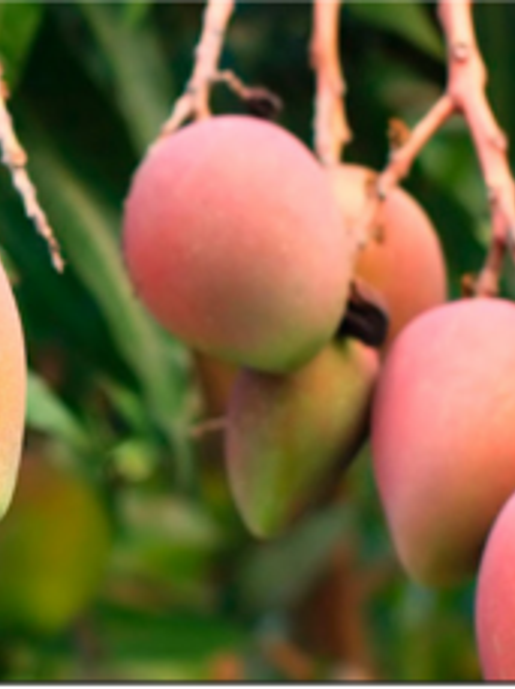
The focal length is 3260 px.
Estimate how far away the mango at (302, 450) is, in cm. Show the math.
Edges: (321, 349), (281, 532)
Physical size ≈ 6.8 cm
Size in pixels = √((321 - 281)² + (532 - 349)²) = 187 px
Depth = focal length · physical size / size in pixels = 3260 · 6.8 / 187 = 118.5 cm
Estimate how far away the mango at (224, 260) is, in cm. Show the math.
Edges: (240, 115), (240, 366)
Physical size ≈ 8.8 cm
Size in pixels = 366 - 115 = 251 px
Depth = focal length · physical size / size in pixels = 3260 · 8.8 / 251 = 114.3 cm
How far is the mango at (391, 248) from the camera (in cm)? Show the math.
Edges: (352, 163), (393, 340)
Physical size ≈ 6.8 cm
Size in pixels = √((393 - 352)² + (340 - 163)²) = 182 px
Depth = focal length · physical size / size in pixels = 3260 · 6.8 / 182 = 121.8 cm
